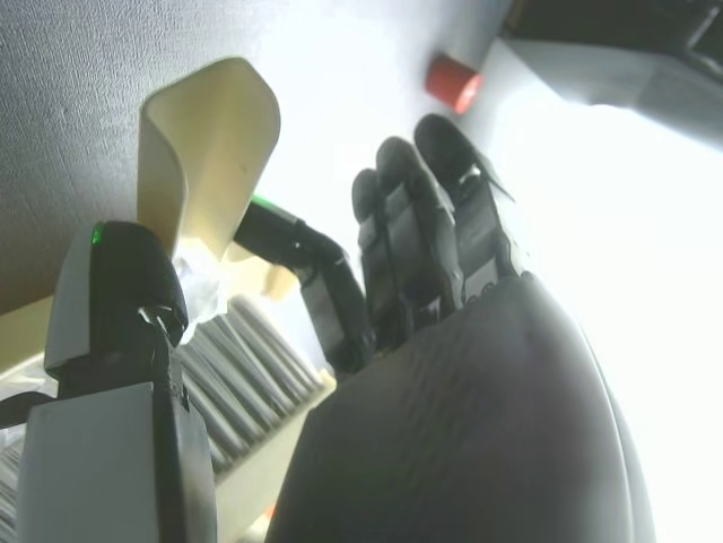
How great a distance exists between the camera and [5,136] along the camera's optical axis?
10.0 centimetres

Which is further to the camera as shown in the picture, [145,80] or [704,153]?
[704,153]

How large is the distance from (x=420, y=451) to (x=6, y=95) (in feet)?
0.449

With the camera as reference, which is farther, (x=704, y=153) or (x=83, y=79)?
(x=704, y=153)

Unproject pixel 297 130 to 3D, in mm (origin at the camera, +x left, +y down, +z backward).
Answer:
(44, -78, -189)

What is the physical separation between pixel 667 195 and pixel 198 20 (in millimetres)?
321

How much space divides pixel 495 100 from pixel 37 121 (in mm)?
307

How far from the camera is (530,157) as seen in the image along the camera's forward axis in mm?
321

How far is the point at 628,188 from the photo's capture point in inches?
11.41

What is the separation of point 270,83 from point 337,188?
0.317 ft

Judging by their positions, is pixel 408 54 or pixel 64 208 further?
pixel 408 54

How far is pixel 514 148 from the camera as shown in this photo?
326 millimetres

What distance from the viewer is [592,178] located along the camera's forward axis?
301mm

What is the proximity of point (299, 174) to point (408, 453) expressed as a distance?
18.3 cm

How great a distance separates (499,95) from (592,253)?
0.546 ft

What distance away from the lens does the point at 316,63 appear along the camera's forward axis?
171 millimetres

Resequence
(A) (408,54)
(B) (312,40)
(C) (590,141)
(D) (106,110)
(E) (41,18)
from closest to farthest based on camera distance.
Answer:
1. (E) (41,18)
2. (D) (106,110)
3. (B) (312,40)
4. (A) (408,54)
5. (C) (590,141)

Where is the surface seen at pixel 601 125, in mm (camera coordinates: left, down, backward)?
(-164, -117, -273)

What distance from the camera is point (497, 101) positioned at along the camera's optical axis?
1.025 feet

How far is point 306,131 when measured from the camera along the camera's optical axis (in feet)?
0.637

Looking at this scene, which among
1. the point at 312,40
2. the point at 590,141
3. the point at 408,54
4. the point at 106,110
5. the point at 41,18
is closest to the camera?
the point at 41,18

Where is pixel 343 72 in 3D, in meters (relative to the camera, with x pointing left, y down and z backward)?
(0.020, -0.107, -0.188)

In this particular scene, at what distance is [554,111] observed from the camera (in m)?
0.288
